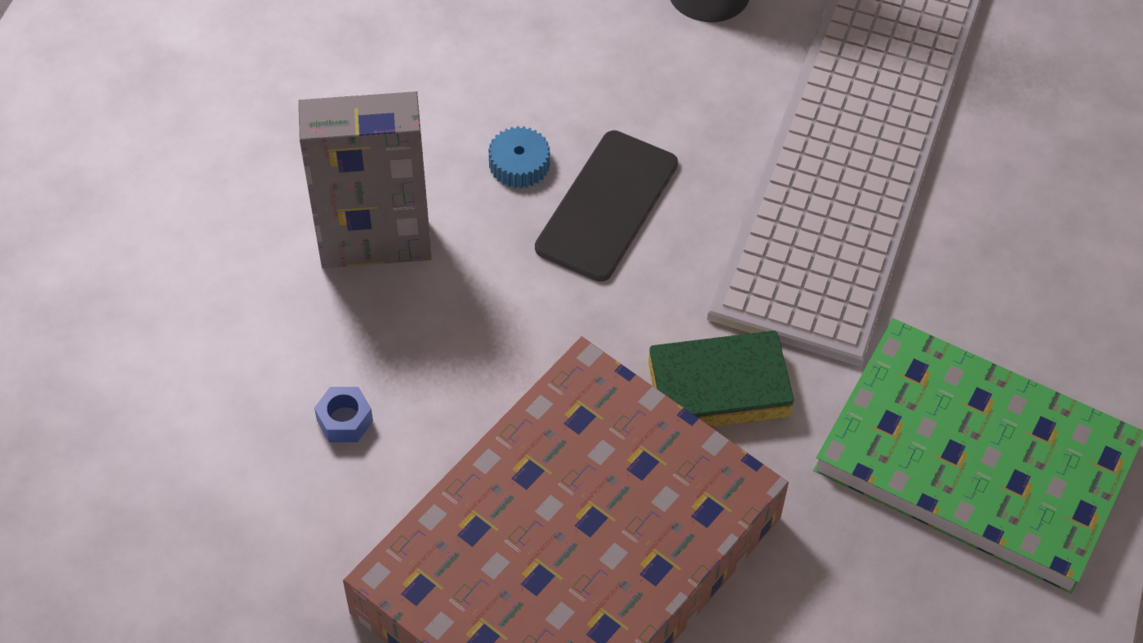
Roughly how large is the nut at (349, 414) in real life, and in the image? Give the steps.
Real size ≈ 4.3 cm
Opposite edges: (316, 414), (371, 414)
Apparent size = 371 − 316 = 55 px
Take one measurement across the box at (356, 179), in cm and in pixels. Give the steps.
Real size ≈ 9.0 cm
Opposite edges: (307, 184), (424, 174)
Apparent size = √((424 − 307)² + (184 − 174)²) = 117 px
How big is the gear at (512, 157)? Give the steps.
Real size ≈ 5.1 cm
Opposite edges: (489, 157), (549, 157)
Apparent size = 549 − 489 = 60 px
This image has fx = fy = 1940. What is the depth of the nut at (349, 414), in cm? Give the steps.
Distance = focal length × real size ÷ apparent size = 1940 × 4.3 ÷ 55 = 151.7 cm
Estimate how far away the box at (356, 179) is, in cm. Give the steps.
Distance = focal length × real size ÷ apparent size = 1940 × 9.0 ÷ 117 = 149.2 cm
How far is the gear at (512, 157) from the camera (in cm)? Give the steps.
Distance = focal length × real size ÷ apparent size = 1940 × 5.1 ÷ 60 = 164.9 cm
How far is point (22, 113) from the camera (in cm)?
168.5
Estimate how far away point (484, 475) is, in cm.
143.1
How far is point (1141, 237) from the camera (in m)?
1.63
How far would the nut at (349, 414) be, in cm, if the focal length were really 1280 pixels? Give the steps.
Distance = focal length × real size ÷ apparent size = 1280 × 4.3 ÷ 55 = 100.1 cm
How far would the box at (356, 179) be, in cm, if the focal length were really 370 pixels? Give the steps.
Distance = focal length × real size ÷ apparent size = 370 × 9.0 ÷ 117 = 28.5 cm
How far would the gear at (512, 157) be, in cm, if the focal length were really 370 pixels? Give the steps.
Distance = focal length × real size ÷ apparent size = 370 × 5.1 ÷ 60 = 31.4 cm
